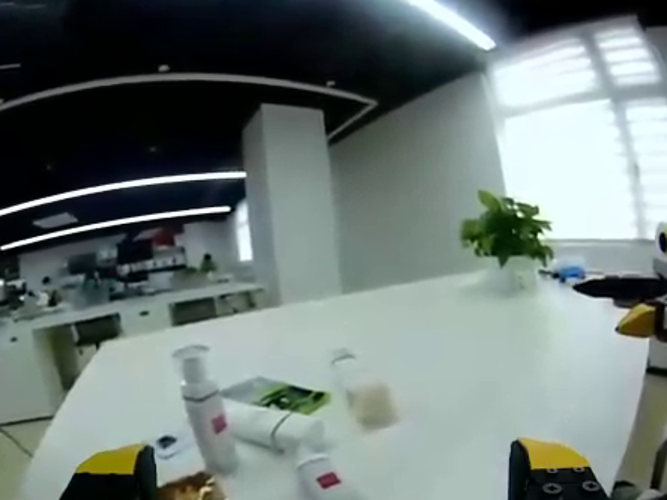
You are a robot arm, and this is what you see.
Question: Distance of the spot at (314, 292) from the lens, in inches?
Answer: It's 121.8 inches away.

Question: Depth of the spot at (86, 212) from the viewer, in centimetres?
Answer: 432.1 centimetres, roughly.

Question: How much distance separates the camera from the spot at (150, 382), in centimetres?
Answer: Its depth is about 47.5 centimetres.

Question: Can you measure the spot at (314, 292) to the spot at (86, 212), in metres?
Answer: ~4.460 metres

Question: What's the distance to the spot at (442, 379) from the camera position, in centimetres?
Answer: Roughly 40.5 centimetres from the viewpoint.

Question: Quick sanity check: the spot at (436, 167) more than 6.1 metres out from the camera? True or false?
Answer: False.

